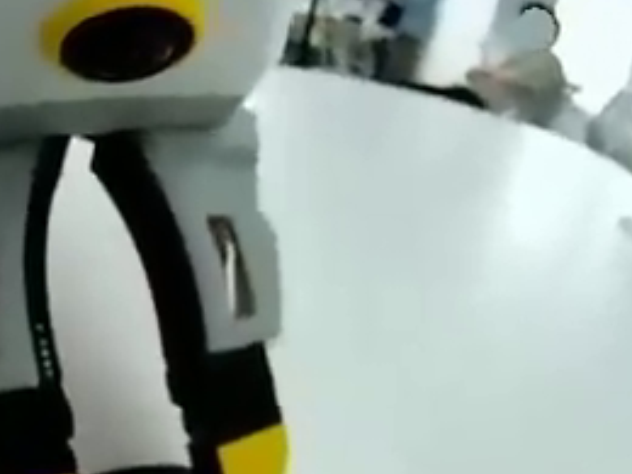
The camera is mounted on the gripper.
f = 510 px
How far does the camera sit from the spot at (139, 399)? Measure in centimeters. 17.4 centimeters.
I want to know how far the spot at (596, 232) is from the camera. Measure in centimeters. 52.9 centimeters.
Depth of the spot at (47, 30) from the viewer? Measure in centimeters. 7.0 centimeters.
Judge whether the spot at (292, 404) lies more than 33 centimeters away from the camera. No.
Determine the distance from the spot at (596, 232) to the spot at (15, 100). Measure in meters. 0.583 meters.
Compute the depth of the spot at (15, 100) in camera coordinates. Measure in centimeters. 8.5 centimeters.
